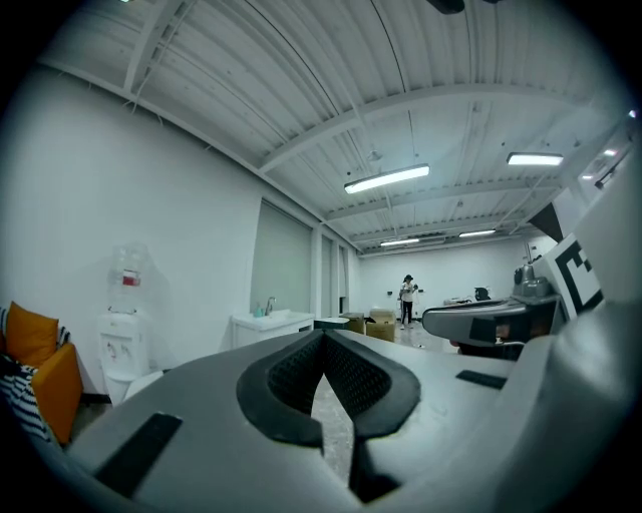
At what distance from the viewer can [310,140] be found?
1410 millimetres

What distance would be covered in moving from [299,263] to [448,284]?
4.700 m

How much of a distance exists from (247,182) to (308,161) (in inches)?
35.79

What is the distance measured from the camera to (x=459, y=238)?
384.8 centimetres

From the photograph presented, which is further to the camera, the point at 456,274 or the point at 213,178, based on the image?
the point at 456,274

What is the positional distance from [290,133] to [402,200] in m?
2.232

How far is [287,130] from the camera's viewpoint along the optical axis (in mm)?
1443

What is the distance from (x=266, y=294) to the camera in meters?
2.044

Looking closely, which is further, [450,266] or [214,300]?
[450,266]

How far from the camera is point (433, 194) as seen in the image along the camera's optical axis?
2.304m

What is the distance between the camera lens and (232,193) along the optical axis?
1645mm

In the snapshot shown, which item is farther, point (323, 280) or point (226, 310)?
point (323, 280)

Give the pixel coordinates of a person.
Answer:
(408, 298)

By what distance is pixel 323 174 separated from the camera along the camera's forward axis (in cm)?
220.5

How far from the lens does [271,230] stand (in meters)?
2.309

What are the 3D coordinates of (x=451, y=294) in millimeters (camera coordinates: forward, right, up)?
(3874, 4139, -1277)

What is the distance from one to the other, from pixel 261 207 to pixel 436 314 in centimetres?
243.9

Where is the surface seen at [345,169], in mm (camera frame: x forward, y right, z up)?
(2093, 351, 1280)
